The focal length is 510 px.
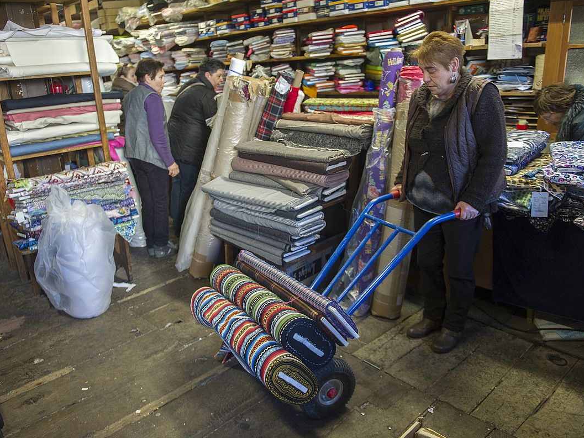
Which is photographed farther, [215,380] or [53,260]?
[53,260]

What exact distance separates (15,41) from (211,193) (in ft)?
5.09

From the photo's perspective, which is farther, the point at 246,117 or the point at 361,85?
the point at 361,85

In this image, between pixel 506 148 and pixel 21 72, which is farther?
pixel 21 72

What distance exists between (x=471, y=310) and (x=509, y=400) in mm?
838

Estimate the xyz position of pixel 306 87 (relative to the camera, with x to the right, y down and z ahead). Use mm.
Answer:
(155, -1378, 5314)

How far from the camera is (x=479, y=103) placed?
2278mm

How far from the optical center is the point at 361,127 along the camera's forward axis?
308 cm

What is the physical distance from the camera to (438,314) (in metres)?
2.83

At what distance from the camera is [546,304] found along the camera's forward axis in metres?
2.75

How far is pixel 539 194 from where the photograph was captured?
8.28ft

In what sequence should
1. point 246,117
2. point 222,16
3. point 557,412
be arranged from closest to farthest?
point 557,412
point 246,117
point 222,16

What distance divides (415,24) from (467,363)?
3.02 metres

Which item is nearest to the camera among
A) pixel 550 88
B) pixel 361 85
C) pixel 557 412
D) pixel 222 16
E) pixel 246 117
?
pixel 557 412

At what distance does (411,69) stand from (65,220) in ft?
7.26

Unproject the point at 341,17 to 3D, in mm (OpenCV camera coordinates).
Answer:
(472, -1920, 4835)

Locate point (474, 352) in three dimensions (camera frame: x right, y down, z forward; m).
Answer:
(0.95, 0.70, 2.69)

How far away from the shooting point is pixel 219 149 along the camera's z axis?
3565 millimetres

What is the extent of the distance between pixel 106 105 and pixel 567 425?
11.4 feet

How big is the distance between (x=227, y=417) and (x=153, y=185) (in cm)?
218

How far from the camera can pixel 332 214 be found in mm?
3368

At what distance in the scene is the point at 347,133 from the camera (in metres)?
3.12

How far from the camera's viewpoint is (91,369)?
2.66 m
